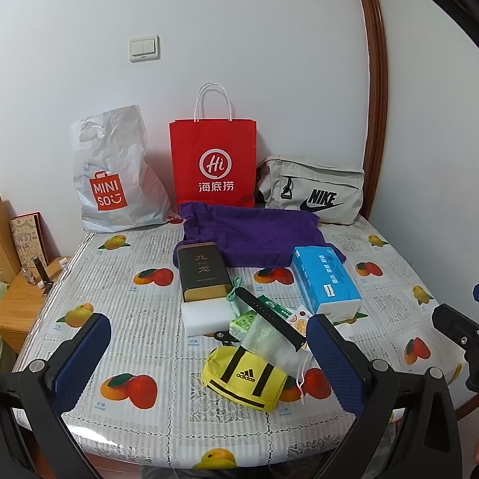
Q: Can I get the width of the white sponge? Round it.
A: Around 5 cm across.
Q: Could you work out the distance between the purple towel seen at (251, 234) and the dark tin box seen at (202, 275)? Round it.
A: About 25 cm, straight-line.
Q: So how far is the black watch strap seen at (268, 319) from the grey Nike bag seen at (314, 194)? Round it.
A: Approximately 44 cm.
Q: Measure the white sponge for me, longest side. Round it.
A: around 9 cm
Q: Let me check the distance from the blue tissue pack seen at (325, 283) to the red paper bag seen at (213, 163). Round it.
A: I'd say 41 cm.
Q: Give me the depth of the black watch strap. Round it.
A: Maybe 32 cm.
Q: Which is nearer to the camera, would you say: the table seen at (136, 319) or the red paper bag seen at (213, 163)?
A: It looks like the table is nearer.
